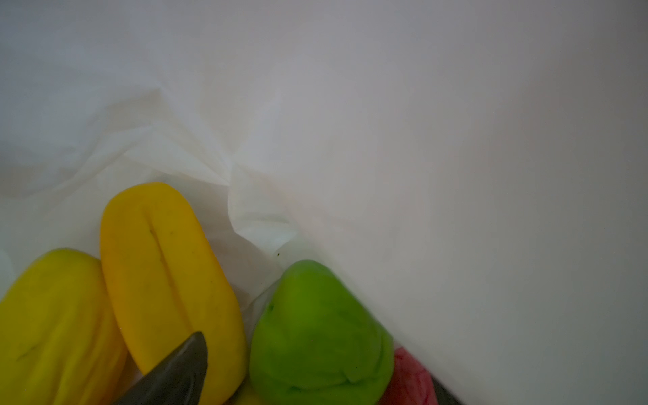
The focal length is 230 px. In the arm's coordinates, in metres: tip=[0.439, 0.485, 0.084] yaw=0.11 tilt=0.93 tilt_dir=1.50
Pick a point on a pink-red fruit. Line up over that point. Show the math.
Pink-red fruit: at (406, 378)
Going straight down, the gripper lands at: (310, 343)
Error right in the image ≈ 0.057 m
Error up in the image ≈ -0.017 m
Image right, in the arm's axes = (cos(yaw), sin(yaw)) = (cos(0.11), sin(0.11)) = (0.994, 0.110)
Image up, in the arm's axes = (-sin(yaw), cos(yaw)) = (-0.110, 0.994)
Move = error right × image right + error up × image up = 0.057 × (0.994, 0.110) + (-0.017) × (-0.110, 0.994) = (0.059, -0.011) m
Goal = tip + move = (0.439, 0.485) + (0.059, -0.011) = (0.498, 0.474) m
Distance to move = √(0.059² + (-0.011)²) = 0.060 m
Lined up already (within 0.02 m)? 0.060 ≥ 0.02, so no
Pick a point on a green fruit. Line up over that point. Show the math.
Green fruit: at (316, 336)
Going straight down, the gripper lands at: (310, 343)
Error right in the image ≈ 0.002 m
Error up in the image ≈ 0.003 m
Image right, in the arm's axes = (cos(yaw), sin(yaw)) = (cos(0.11), sin(0.11)) = (0.994, 0.110)
Image up, in the arm's axes = (-sin(yaw), cos(yaw)) = (-0.110, 0.994)
Move = error right × image right + error up × image up = 0.002 × (0.994, 0.110) + 0.003 × (-0.110, 0.994) = (0.002, 0.003) m
Goal = tip + move = (0.439, 0.485) + (0.002, 0.003) = (0.441, 0.488) m
Distance to move = √(0.002² + 0.003²) = 0.004 m
Lined up already (within 0.02 m)? 0.004 < 0.02, so yes
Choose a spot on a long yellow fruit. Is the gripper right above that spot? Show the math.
Long yellow fruit: at (165, 273)
Going straight down, the gripper lands at: (310, 343)
Error right in the image ≈ -0.071 m
Error up in the image ≈ 0.030 m
Image right, in the arm's axes = (cos(yaw), sin(yaw)) = (cos(0.11), sin(0.11)) = (0.994, 0.110)
Image up, in the arm's axes = (-sin(yaw), cos(yaw)) = (-0.110, 0.994)
Move = error right × image right + error up × image up = -0.071 × (0.994, 0.110) + 0.030 × (-0.110, 0.994) = (-0.074, 0.022) m
Goal = tip + move = (0.439, 0.485) + (-0.074, 0.022) = (0.365, 0.507) m
Distance to move = √((-0.074)² + 0.022²) = 0.077 m
Lined up (within 0.02 m)? 0.077 ≥ 0.02, so no
